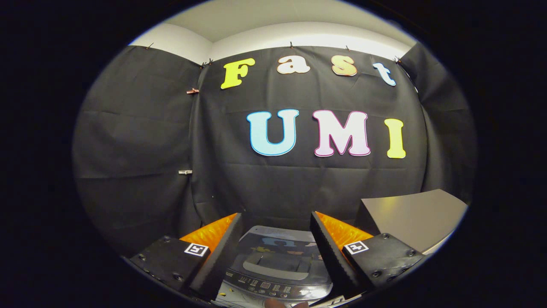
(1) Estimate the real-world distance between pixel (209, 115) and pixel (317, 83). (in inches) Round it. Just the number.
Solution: 31
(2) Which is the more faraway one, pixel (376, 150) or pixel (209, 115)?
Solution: pixel (209, 115)
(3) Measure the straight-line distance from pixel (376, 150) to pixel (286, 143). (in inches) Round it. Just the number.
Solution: 22
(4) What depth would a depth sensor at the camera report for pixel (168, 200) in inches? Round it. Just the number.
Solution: 28
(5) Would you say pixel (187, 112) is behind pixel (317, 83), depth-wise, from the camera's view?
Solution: yes
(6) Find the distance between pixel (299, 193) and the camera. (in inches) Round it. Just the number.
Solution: 32
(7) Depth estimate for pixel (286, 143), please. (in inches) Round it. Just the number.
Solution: 32
